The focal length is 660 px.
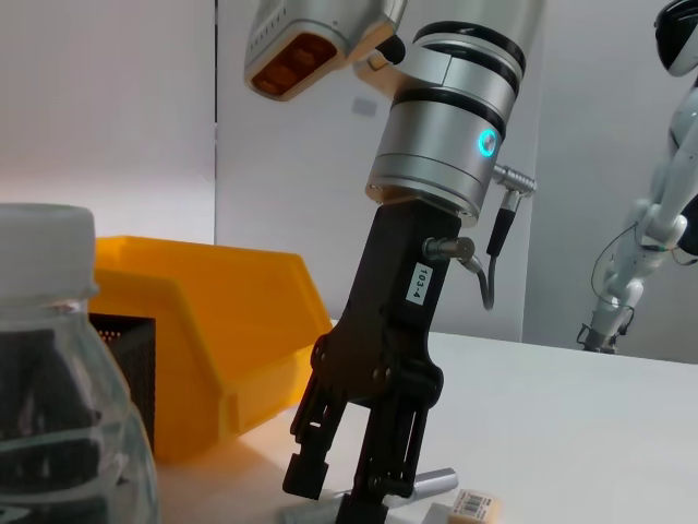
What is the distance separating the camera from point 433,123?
0.319 m

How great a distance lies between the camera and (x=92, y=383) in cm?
15.2

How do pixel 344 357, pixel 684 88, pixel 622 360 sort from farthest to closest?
pixel 684 88 → pixel 622 360 → pixel 344 357

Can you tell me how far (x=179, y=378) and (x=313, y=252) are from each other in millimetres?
455

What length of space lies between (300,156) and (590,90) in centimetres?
188.4

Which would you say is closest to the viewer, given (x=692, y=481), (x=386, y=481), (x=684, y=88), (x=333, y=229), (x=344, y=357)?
(x=386, y=481)

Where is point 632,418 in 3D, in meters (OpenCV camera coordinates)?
(0.227, 0.121, 0.526)

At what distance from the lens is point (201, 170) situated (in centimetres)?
82.8

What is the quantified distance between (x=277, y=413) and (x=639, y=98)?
7.601 ft

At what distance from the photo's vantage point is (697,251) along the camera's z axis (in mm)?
1836

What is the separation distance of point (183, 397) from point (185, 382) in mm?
10

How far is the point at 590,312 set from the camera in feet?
8.193

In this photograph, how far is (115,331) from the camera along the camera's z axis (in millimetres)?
344

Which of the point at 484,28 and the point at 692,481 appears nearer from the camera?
the point at 484,28

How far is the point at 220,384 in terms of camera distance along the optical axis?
1.240 feet

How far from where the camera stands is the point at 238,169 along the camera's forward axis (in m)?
0.849

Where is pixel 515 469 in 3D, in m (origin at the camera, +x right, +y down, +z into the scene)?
(0.111, 0.132, 0.430)

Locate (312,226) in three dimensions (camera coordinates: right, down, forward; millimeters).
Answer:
(-37, -48, 833)

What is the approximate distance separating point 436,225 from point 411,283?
31 millimetres

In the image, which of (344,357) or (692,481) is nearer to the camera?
(344,357)

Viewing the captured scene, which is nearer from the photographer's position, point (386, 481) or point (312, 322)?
point (386, 481)

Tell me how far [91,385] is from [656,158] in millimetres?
2548

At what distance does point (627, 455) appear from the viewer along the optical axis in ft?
1.505
